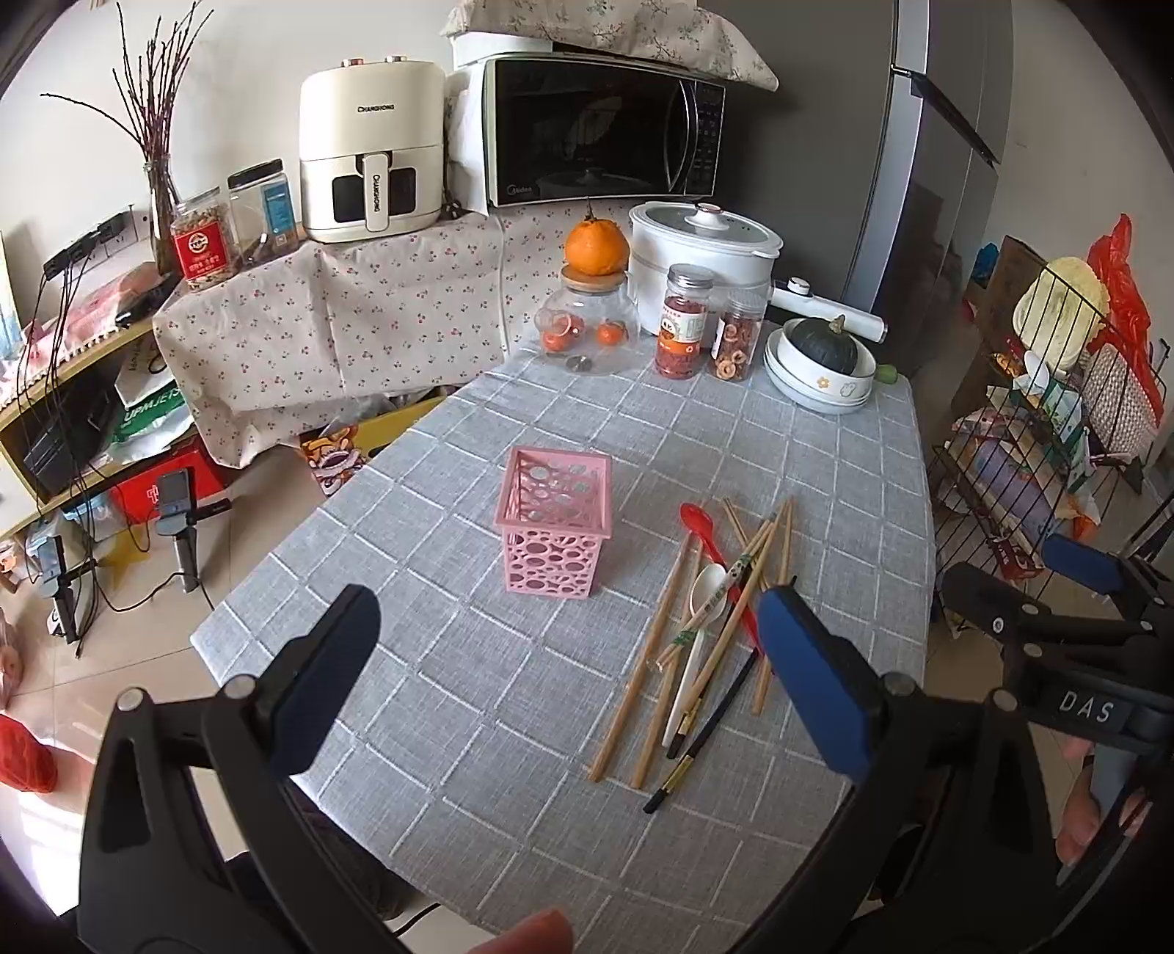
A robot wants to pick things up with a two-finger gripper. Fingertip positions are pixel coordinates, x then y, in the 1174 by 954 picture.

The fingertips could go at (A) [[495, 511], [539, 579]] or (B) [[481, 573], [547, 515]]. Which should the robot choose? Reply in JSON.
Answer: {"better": "B", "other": "slips"}

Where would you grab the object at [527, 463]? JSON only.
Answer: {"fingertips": [[492, 531], [615, 531]]}

